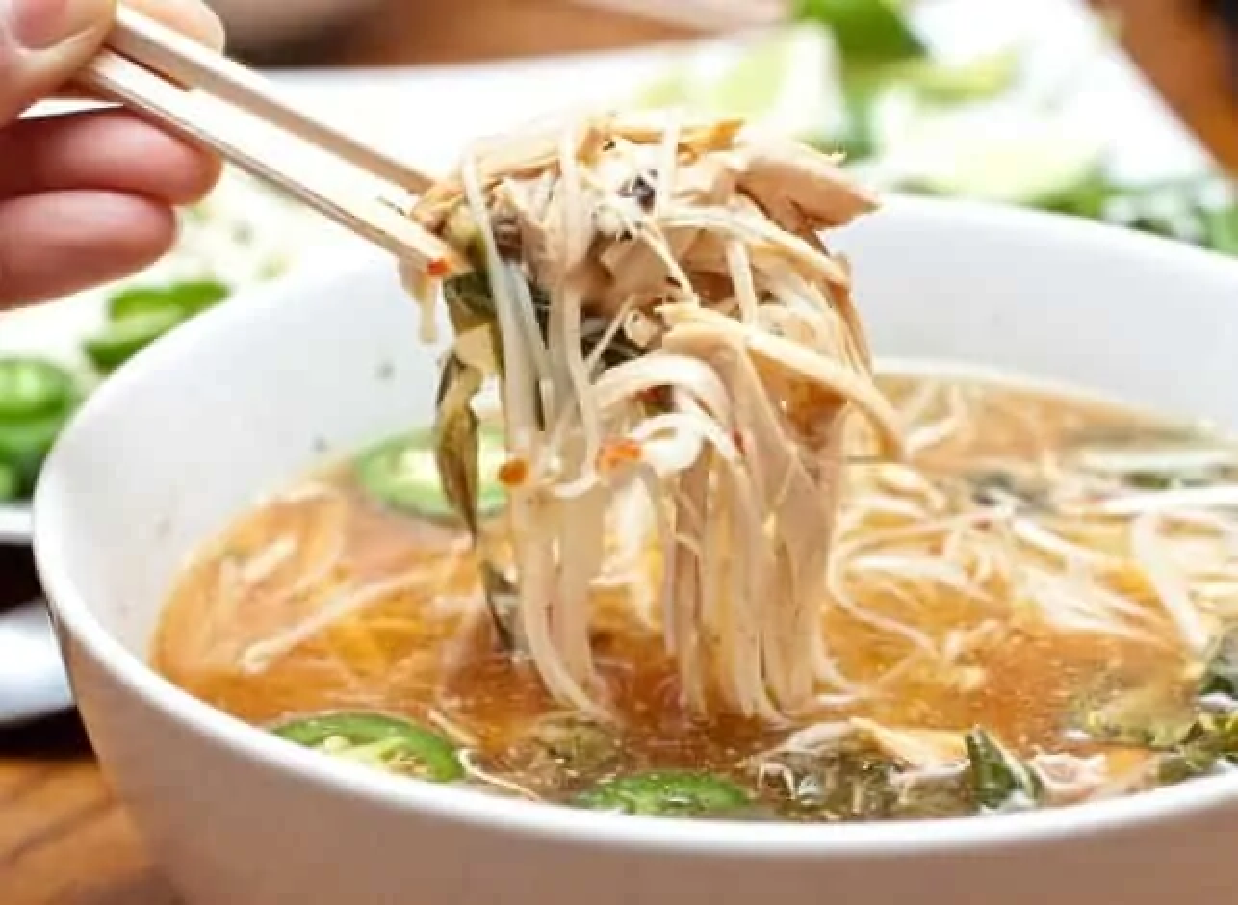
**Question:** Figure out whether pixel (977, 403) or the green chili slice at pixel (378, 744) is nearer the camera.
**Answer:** green chili slice at pixel (378, 744)

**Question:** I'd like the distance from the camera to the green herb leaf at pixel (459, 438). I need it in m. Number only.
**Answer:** 0.56

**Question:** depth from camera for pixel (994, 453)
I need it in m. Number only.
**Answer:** 0.65

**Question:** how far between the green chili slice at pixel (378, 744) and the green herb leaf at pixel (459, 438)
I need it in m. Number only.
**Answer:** 0.05

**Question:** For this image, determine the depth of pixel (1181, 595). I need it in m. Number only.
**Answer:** 0.59

